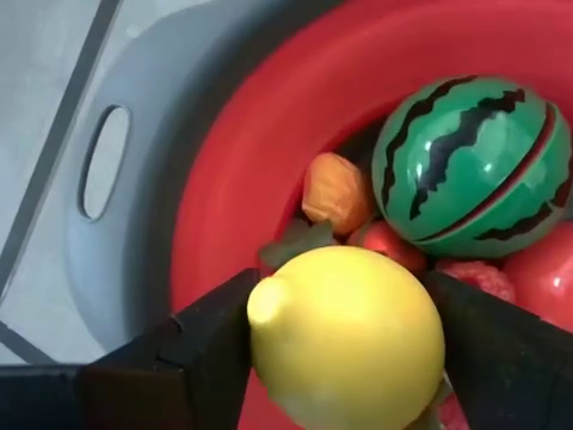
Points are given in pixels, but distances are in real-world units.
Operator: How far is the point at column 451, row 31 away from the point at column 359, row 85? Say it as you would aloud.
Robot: three centimetres
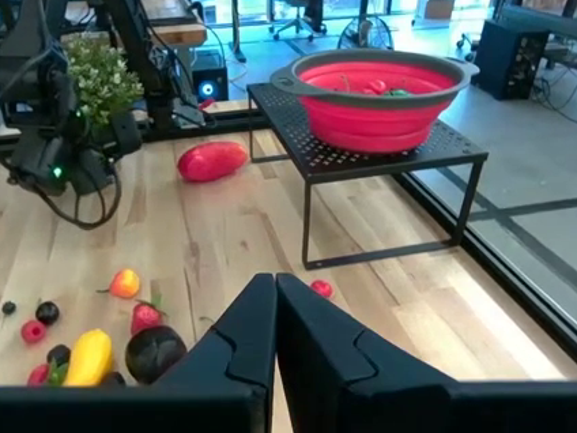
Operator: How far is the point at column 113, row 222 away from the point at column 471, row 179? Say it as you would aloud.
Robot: forty-eight centimetres
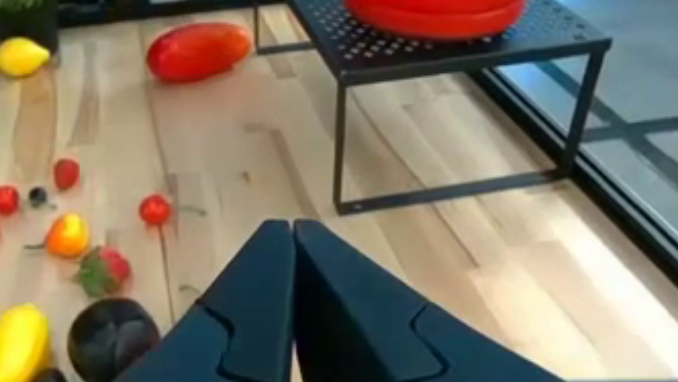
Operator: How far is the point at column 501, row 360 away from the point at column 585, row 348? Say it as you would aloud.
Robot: forty-three centimetres
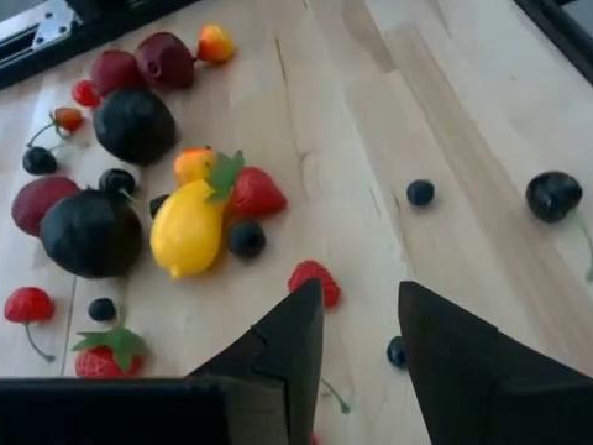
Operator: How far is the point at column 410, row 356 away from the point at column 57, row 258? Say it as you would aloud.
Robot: twenty-three centimetres
